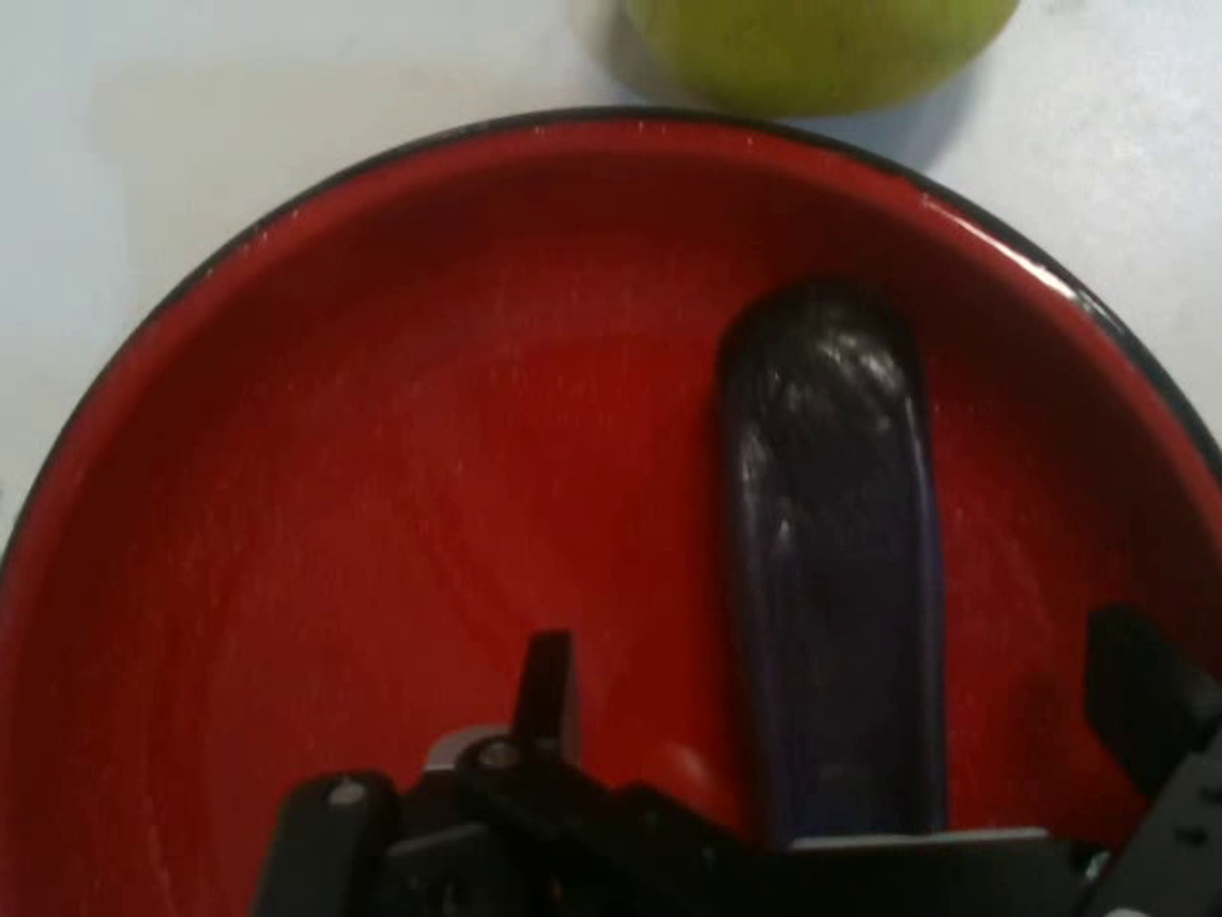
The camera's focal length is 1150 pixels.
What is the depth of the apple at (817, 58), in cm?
21.1
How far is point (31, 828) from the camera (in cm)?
22.7
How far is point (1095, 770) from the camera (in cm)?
21.7
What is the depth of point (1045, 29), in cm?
23.7
